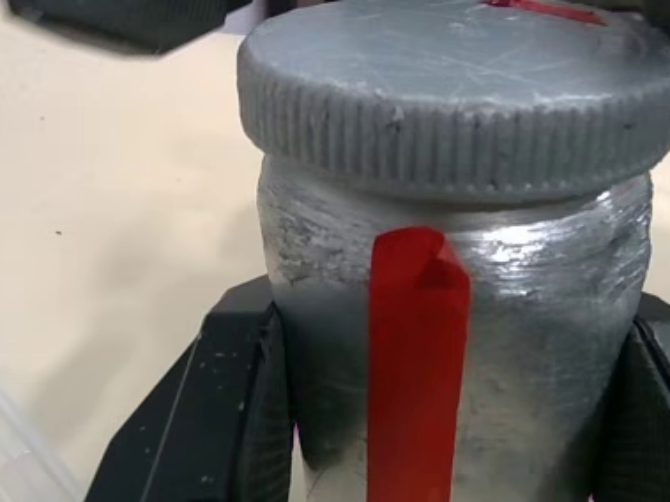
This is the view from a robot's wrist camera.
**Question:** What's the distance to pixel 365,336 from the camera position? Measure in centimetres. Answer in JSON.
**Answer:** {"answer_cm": 7.1}

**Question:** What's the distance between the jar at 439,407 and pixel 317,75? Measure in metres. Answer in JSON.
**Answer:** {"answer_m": 0.034}

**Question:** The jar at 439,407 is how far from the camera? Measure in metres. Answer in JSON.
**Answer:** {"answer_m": 0.067}

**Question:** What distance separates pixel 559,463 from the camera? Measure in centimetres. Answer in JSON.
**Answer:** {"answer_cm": 7.4}

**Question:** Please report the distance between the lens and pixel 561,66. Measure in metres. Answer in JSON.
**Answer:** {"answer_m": 0.066}

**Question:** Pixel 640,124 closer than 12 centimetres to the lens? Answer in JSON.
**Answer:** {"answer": true}

